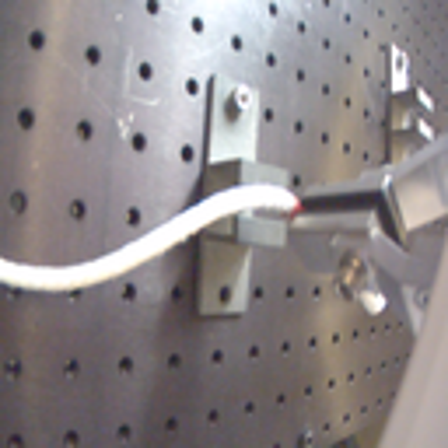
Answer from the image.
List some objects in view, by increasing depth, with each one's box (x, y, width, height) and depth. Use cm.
- gray metal bracket: [196, 77, 91, 238], 18.0 cm
- gray metal bracket: [388, 46, 46, 118], 27.7 cm

